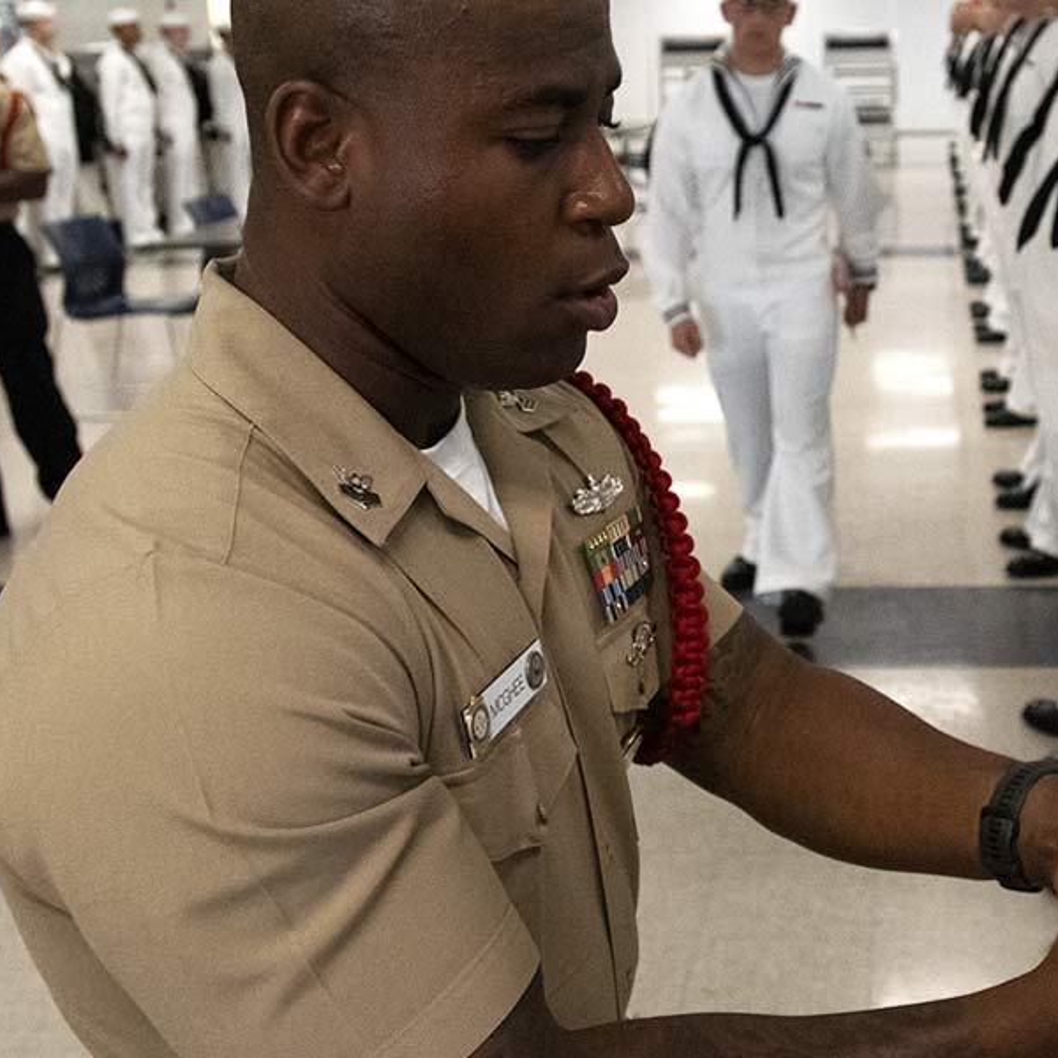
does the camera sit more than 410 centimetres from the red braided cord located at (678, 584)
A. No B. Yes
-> A
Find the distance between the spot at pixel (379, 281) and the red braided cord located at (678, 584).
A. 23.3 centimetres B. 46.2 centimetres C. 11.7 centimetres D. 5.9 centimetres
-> B
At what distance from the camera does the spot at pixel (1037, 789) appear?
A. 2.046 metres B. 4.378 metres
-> A
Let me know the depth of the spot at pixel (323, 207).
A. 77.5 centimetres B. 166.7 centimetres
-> B
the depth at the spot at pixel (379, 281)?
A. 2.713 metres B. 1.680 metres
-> B
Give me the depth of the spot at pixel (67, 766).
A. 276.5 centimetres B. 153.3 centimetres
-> B
